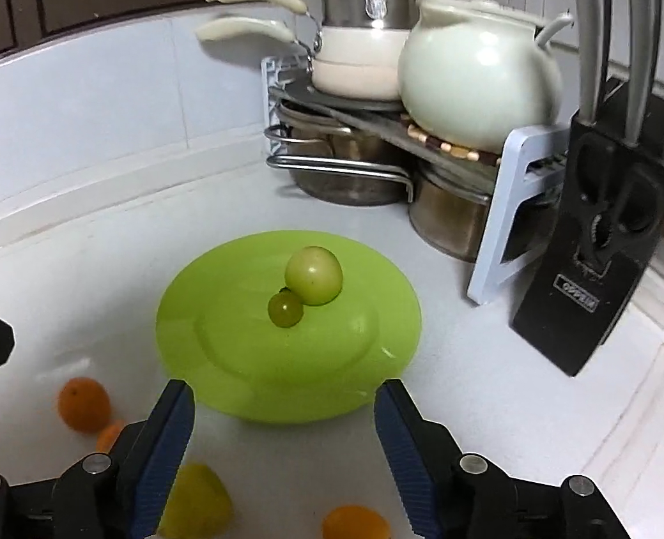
From the camera, how far is the point at (608, 259)?
A) 1.452 m B) 0.240 m C) 0.797 m D) 0.437 m
B

Find the distance between the point at (460, 402) and the point at (562, 492).
A) 0.221 m B) 0.481 m
A

How far does the point at (41, 64) lie from the point of view of this shot?
A) 0.344 m B) 0.204 m
A

Camera-to-point at (516, 356) range?
A) 0.149 m B) 0.312 m
B

quick q: the point at (166, 192) under 0.2 m from the cam?
A) Yes B) No
B

I'd like the distance from the camera to the point at (584, 71).
A) 0.186 m B) 0.380 m C) 0.266 m
A

